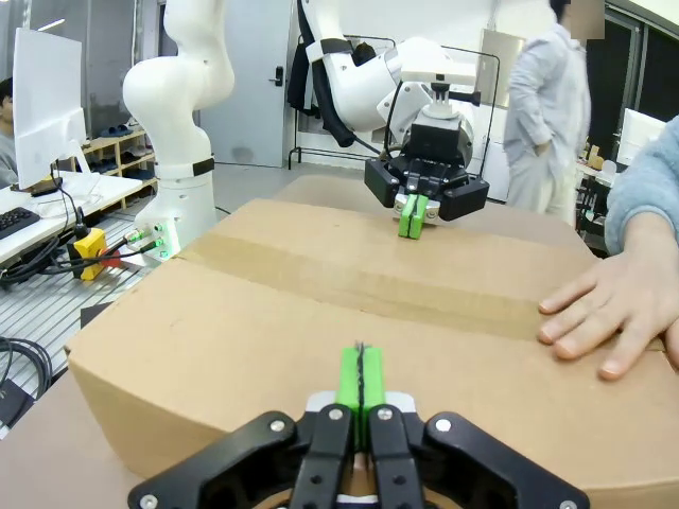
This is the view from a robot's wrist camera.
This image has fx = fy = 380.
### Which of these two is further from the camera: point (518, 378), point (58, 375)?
Point (58, 375)

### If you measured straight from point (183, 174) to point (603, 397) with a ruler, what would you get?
68.7 centimetres

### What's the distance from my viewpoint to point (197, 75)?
56.8 centimetres

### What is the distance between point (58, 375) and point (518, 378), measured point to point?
54.3 centimetres

